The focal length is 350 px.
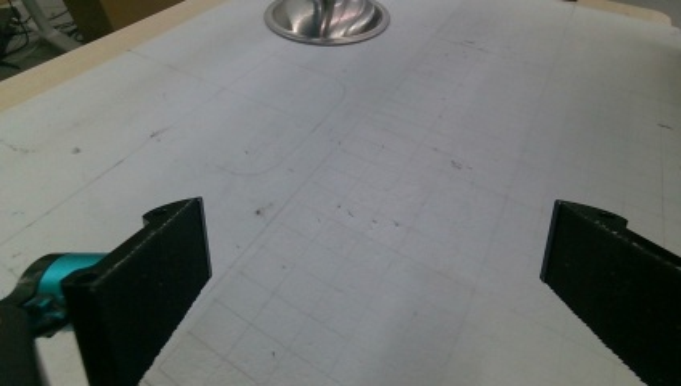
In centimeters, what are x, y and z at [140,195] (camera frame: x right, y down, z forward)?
(-13.5, 0.2, 23.4)

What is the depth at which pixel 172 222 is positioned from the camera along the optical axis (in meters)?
0.082

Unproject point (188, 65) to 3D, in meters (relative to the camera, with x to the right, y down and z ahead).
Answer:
(-0.150, -0.126, 0.343)

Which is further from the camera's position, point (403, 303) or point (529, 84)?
point (529, 84)

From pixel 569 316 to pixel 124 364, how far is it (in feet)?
0.689

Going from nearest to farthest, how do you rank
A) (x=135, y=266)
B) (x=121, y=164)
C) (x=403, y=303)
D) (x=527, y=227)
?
(x=135, y=266)
(x=403, y=303)
(x=527, y=227)
(x=121, y=164)

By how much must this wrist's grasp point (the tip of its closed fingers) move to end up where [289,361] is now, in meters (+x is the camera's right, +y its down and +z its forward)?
(-0.034, 0.075, 0.057)

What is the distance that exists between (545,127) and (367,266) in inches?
8.18

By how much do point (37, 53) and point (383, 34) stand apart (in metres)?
1.829

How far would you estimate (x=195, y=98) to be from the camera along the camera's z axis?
1.007 feet

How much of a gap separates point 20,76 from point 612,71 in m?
0.591

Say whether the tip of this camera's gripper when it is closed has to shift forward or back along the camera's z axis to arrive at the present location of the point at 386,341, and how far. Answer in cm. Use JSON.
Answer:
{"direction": "forward", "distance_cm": 6.4}

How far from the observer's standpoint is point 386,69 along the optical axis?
1.139ft

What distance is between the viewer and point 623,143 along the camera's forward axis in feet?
0.938

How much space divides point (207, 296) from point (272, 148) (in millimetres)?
121

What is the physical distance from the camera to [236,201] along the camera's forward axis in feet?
0.764

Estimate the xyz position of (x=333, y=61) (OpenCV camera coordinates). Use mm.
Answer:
(-8, -133, 355)

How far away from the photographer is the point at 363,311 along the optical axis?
7.38 inches

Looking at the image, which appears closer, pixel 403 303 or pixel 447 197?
pixel 403 303

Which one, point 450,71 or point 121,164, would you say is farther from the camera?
point 450,71

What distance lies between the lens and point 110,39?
0.379 m

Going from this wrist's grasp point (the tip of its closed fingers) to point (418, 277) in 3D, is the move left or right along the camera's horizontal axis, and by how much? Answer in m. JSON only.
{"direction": "right", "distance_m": 0.035}

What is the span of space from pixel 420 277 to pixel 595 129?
0.731 ft

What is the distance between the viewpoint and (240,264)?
20.3 cm

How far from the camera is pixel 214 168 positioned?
0.829 ft

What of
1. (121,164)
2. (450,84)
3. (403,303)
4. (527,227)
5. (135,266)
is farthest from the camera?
(450,84)

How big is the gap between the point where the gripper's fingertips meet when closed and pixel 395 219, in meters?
0.118
